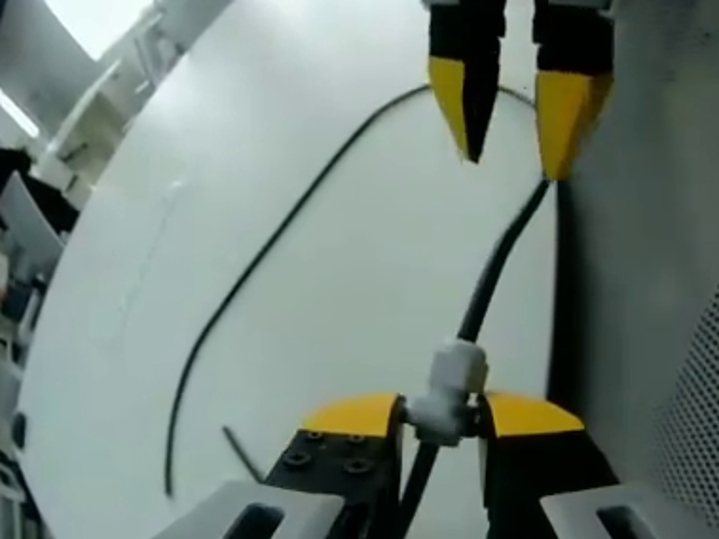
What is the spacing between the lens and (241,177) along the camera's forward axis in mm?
519

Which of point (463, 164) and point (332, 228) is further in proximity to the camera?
point (332, 228)

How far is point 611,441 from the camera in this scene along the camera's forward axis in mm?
191

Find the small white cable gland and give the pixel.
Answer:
(450, 371)

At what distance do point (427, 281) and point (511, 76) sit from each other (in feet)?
0.788

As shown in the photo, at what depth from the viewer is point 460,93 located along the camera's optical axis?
144 mm

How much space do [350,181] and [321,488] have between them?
0.360 m

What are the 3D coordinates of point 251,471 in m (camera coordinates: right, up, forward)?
(-0.102, -0.178, 0.314)

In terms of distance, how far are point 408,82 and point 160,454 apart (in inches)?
20.60

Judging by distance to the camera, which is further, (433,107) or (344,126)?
(344,126)

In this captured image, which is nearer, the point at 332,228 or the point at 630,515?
the point at 630,515

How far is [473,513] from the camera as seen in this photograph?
0.217 m

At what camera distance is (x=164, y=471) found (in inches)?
14.46

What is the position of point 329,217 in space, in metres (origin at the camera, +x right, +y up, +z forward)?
(-0.031, 0.051, 0.397)

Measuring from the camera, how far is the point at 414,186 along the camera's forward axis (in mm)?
359

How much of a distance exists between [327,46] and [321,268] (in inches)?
17.00

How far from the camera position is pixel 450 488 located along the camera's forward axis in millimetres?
232

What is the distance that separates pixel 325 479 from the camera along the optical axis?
74mm
